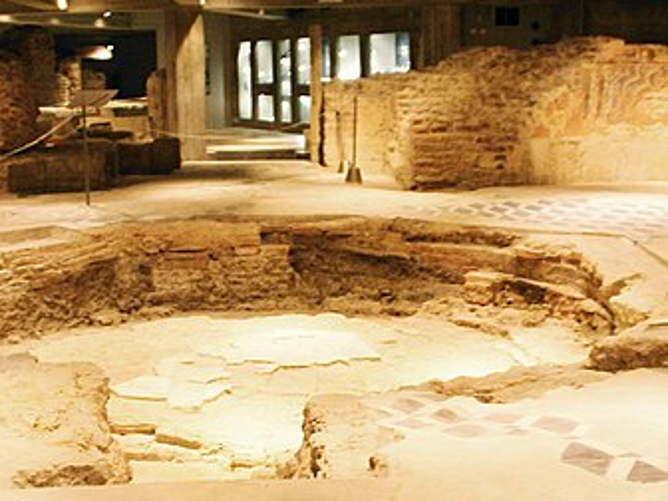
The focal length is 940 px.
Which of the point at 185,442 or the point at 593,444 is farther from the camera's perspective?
the point at 185,442

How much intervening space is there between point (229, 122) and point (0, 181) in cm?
1620

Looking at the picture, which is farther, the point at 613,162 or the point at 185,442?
the point at 613,162

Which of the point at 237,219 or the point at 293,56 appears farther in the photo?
the point at 293,56

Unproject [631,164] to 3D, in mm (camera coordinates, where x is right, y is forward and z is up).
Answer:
(4675, 14795, 1344)

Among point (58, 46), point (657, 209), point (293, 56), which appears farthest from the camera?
point (58, 46)

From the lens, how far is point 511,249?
34.0ft

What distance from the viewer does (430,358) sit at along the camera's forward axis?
359 inches

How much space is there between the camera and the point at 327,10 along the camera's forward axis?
21543mm

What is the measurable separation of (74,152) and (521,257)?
8.34 metres

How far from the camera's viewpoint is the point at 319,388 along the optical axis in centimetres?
830

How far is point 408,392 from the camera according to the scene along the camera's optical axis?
5.26m

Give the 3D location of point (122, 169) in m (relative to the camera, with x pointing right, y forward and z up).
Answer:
(-3.72, 16.85, 1.39)

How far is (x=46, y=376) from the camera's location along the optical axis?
567 cm

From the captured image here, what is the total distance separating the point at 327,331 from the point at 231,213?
2597 millimetres

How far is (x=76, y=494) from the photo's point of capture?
380 cm

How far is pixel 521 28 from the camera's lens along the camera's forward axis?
66.3ft

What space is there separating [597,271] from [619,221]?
2.32m

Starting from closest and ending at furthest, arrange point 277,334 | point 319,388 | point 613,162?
point 319,388
point 277,334
point 613,162

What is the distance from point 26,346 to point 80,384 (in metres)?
4.45

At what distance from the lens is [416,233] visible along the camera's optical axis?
11090mm

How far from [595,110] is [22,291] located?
9028 mm

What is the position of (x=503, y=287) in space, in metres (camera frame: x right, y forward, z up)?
(1.85, 10.20, -0.41)
